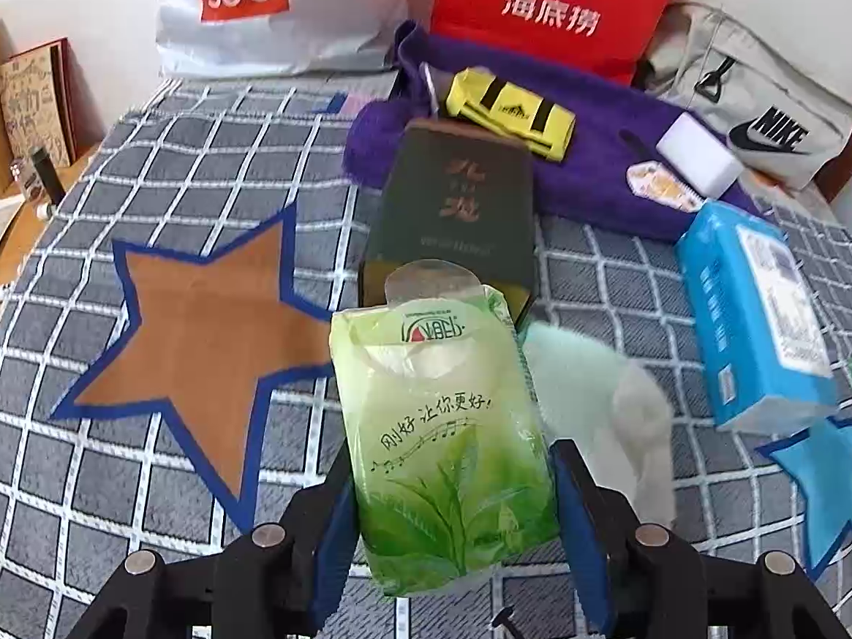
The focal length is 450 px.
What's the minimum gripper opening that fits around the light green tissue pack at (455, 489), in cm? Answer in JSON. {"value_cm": 4.7}
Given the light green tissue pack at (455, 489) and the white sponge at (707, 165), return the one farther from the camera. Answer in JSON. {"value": "white sponge"}
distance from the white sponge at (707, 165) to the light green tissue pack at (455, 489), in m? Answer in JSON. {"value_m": 0.391}
